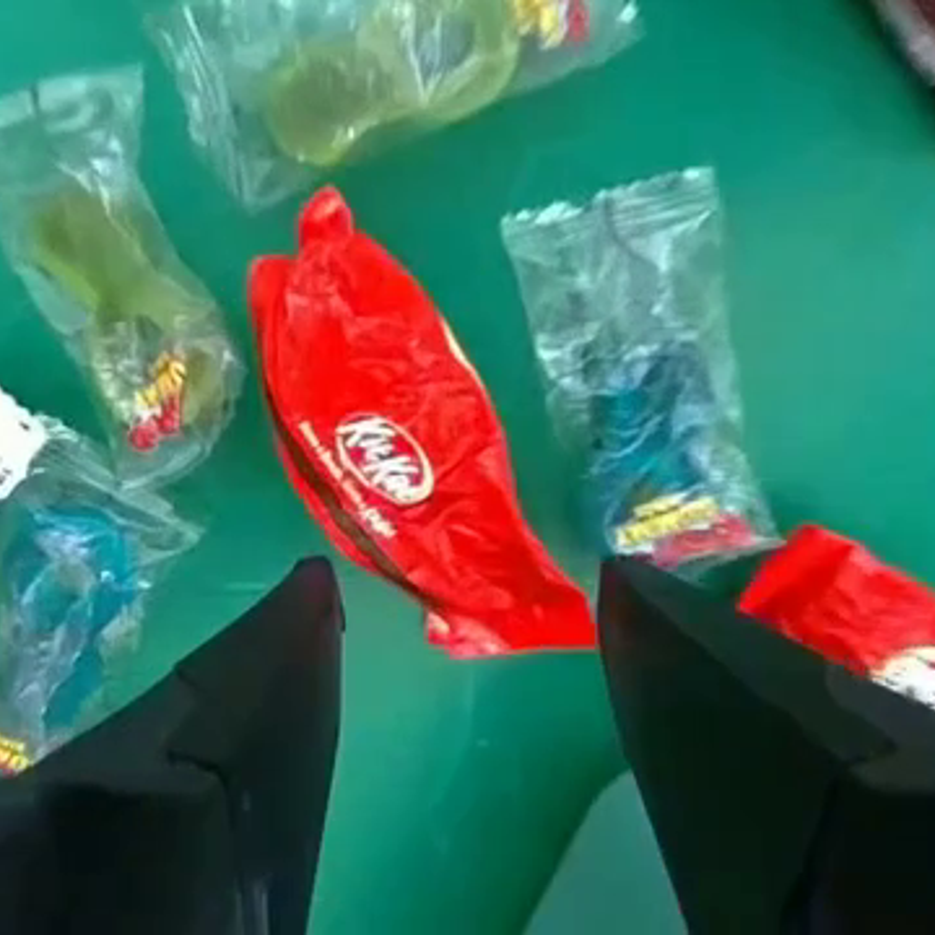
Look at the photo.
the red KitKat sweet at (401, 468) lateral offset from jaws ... 0.008 m to the left
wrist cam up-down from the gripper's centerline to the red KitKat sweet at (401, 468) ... 0.005 m up
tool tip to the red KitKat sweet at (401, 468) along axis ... 0.038 m
